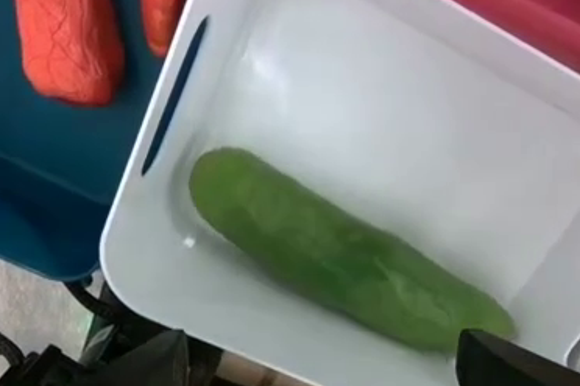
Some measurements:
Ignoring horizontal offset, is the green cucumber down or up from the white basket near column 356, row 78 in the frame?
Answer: down
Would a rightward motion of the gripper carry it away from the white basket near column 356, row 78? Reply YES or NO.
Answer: NO
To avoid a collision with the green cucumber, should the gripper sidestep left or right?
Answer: left
